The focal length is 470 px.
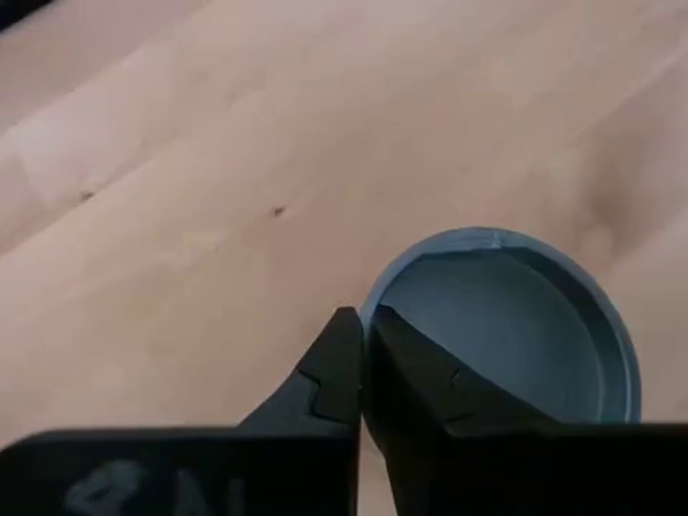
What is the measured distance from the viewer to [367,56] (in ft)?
0.64

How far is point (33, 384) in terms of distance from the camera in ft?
0.52

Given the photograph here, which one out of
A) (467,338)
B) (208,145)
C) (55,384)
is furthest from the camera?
(208,145)

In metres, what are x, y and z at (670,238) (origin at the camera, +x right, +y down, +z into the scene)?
(0.122, -0.007, 0.179)

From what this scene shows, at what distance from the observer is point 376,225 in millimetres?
176

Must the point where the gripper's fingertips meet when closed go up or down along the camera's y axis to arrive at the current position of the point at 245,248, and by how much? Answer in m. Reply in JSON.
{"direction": "up", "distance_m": 0.022}

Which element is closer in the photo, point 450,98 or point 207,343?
point 207,343

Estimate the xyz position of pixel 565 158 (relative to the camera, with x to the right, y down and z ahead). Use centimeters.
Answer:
(8.6, -3.9, 18.5)

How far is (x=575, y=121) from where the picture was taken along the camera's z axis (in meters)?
0.19

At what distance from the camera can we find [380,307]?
107 millimetres

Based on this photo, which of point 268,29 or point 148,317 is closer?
point 148,317

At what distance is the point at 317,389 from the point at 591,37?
204 millimetres

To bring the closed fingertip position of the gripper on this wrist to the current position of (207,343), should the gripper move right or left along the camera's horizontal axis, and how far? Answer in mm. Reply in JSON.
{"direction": "left", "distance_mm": 54}

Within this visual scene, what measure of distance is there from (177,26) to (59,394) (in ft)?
0.51

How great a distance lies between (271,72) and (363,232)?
7.9 centimetres

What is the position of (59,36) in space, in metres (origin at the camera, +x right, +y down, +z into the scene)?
(-0.124, -0.096, 0.193)

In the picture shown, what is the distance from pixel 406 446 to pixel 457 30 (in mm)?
181

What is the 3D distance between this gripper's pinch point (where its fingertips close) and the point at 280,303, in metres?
0.07

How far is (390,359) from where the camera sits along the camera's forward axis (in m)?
0.08

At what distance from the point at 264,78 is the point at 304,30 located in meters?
0.03

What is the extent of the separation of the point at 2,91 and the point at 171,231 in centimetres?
10.0

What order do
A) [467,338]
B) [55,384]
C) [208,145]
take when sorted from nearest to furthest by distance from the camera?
[467,338] → [55,384] → [208,145]

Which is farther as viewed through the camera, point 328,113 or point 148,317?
point 328,113

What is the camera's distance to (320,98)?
18.9 cm

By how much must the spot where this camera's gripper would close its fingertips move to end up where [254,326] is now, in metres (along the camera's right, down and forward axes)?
(-0.037, 0.006, 0.056)

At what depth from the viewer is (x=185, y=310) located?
166 millimetres

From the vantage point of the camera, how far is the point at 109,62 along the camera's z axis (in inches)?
7.49
